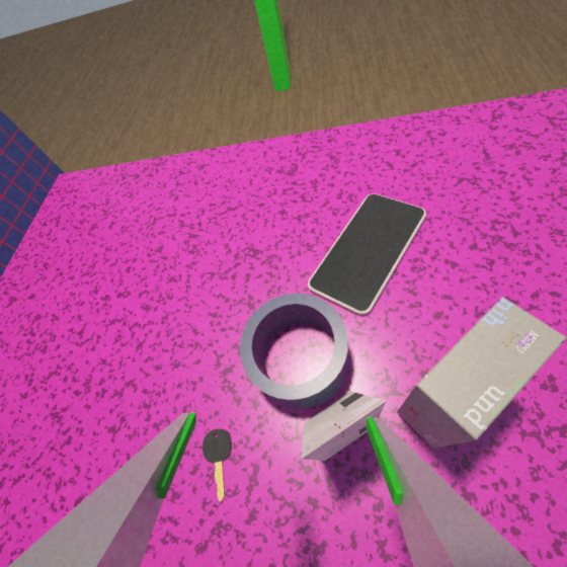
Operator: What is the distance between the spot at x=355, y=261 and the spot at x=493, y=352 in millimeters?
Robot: Approximately 189 mm
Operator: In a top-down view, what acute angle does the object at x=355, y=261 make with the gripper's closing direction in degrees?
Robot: Approximately 57°
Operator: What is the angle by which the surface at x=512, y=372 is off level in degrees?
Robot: Approximately 0°
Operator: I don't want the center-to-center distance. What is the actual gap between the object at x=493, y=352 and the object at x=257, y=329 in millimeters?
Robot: Approximately 52 mm
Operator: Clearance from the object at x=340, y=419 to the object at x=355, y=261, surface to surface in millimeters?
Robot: Approximately 78 mm
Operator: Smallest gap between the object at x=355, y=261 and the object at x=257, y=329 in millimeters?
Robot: Approximately 20 mm
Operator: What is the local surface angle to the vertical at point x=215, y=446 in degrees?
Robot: Approximately 90°
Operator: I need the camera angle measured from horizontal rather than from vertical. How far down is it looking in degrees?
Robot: Approximately 58°
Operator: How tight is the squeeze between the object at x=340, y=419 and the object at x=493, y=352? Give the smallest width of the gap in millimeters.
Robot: Approximately 23 mm
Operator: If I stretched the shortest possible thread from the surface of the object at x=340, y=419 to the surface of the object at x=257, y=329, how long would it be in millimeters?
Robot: Approximately 5 mm
